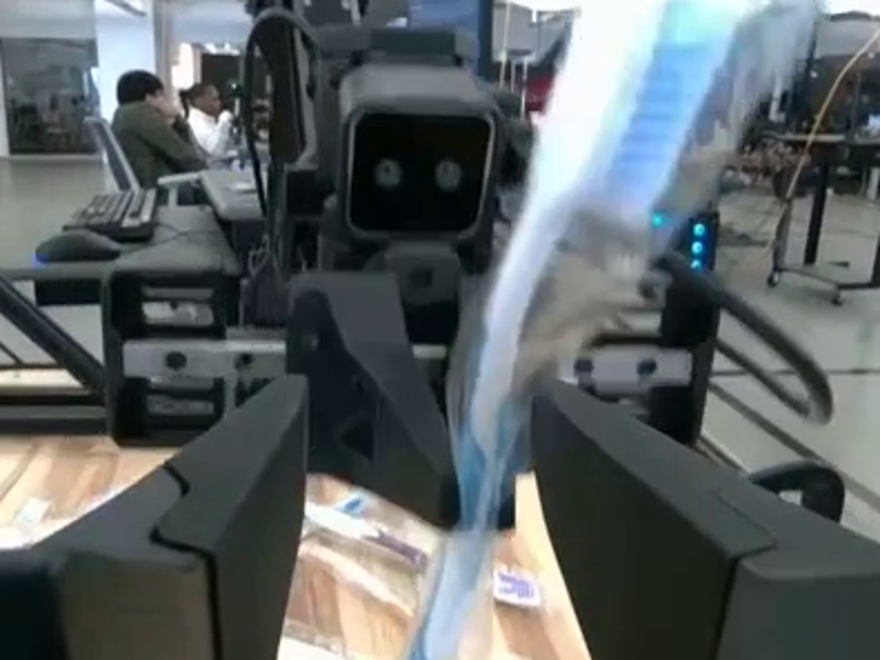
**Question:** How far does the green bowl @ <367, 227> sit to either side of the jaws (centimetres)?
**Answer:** No green bowl visible.

